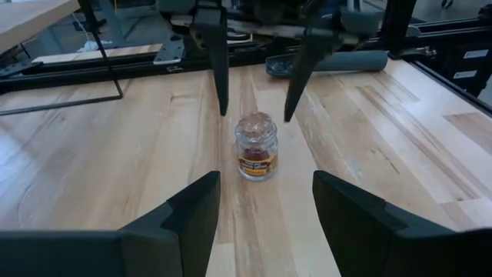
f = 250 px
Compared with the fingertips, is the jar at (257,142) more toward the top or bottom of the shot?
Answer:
The jar at (257,142) is nearer the top of the shot than the fingertips.
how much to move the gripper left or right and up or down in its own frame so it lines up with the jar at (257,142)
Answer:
Go 0.2 cm to the left and 2.3 cm down.
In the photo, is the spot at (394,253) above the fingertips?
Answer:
No.
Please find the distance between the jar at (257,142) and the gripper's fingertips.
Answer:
11.7 cm in a straight line.
